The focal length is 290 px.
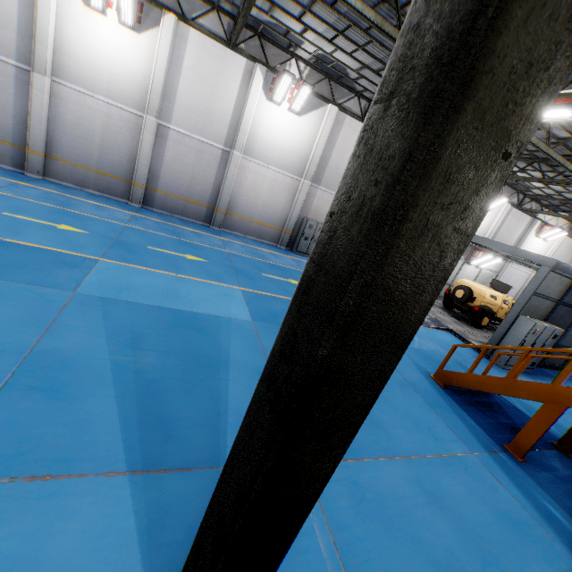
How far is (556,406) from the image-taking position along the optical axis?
19.4 feet

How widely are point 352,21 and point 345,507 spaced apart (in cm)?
1331

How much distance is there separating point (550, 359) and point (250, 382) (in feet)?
52.3

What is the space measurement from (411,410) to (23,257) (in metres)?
9.52

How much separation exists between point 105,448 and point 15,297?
12.4 ft

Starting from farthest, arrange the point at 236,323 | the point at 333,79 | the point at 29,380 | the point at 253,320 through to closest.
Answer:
the point at 333,79
the point at 253,320
the point at 236,323
the point at 29,380

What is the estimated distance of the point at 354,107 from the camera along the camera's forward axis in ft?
50.6

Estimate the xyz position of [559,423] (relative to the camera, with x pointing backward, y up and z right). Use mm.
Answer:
(-8734, -4190, 8339)

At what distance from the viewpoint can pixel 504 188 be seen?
20891 millimetres

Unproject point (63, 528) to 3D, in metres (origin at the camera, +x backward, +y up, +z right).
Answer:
(-2.68, -2.27, -2.09)

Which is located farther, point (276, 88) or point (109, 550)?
point (276, 88)

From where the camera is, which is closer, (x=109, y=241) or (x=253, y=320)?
(x=253, y=320)

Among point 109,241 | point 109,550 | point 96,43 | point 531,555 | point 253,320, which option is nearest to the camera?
point 109,550

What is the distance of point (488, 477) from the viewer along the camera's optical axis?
5395 millimetres

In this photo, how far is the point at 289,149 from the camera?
15.3m

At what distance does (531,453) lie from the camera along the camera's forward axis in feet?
21.9

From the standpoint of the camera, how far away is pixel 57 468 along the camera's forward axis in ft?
10.2

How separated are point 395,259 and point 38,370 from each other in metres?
5.14

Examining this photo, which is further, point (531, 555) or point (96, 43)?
point (96, 43)

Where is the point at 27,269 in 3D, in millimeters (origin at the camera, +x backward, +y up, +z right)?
(-6184, 357, -5594)

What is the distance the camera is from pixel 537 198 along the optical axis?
21.0 meters

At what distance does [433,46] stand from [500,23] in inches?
6.9

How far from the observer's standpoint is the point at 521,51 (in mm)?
828
